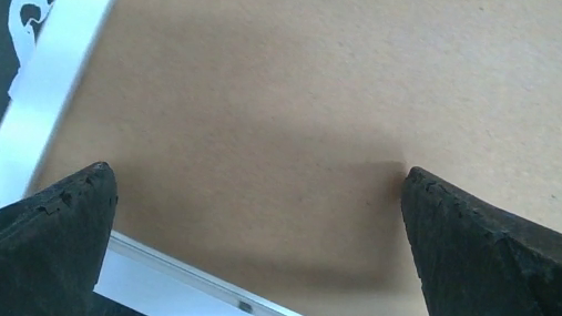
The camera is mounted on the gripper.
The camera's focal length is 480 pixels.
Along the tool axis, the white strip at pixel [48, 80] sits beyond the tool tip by 0.03m.
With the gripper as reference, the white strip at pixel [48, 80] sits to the left.
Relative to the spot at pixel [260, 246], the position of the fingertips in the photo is higher.
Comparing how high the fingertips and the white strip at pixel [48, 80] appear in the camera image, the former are lower.
